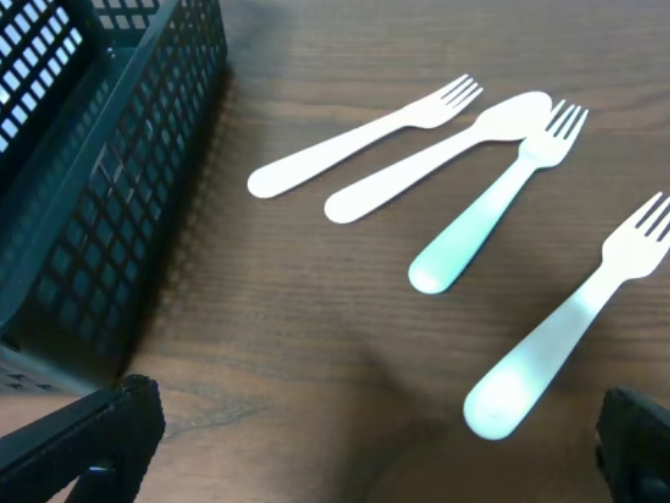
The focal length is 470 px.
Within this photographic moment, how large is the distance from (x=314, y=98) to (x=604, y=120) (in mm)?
190

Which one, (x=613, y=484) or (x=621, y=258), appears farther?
(x=621, y=258)

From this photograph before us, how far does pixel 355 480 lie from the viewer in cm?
18.2

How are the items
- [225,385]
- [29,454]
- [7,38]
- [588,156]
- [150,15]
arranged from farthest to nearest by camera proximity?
1. [150,15]
2. [7,38]
3. [588,156]
4. [225,385]
5. [29,454]

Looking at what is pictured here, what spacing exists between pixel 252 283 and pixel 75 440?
0.163 m

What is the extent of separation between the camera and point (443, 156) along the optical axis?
0.274m

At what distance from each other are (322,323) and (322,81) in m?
0.187

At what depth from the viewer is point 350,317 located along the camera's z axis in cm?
22.2

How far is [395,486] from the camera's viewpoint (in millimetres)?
179

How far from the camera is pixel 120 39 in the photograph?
0.358 metres

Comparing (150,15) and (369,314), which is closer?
(369,314)

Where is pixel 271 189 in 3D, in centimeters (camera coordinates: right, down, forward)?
(-3.5, -3.5, 27.2)

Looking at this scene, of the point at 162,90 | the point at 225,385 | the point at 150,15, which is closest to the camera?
the point at 225,385

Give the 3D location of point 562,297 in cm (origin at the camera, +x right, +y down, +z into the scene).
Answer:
(11.0, 2.2, 21.6)

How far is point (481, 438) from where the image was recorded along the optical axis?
185 millimetres

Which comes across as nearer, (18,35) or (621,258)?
(621,258)

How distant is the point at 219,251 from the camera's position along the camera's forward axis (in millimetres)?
252

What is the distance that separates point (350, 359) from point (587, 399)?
4.03 inches

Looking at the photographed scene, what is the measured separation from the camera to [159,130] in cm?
23.3

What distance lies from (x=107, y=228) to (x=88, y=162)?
28 mm

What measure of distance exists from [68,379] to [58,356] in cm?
1.5

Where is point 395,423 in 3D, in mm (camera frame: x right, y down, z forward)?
(25, 71, 192)

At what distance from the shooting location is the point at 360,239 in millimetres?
247
